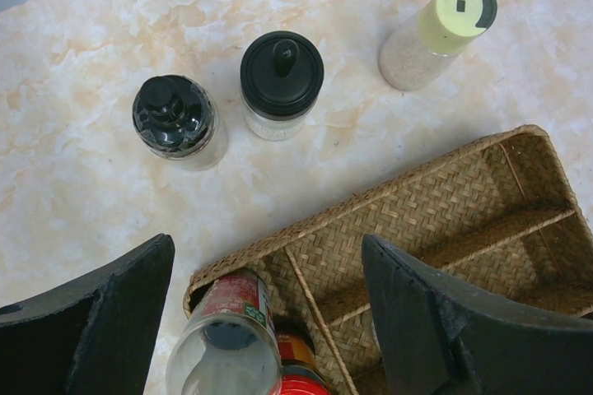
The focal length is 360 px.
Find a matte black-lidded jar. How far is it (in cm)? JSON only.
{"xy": [282, 62], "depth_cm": 22.8}
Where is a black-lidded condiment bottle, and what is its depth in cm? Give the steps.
Pixel: (179, 125)
Opposite edges: (163, 157), (199, 86)
Size in the image = sqrt((199 - 163)^2 + (157 - 86)^2) = 80 px
Physical size ≈ 5.9 cm
Distance from the camera = focal length * physical size / size in the image = 360 * 5.9 / 80 = 26.6 cm
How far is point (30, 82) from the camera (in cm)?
36.4
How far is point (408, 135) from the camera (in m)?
0.37
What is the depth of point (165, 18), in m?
0.37
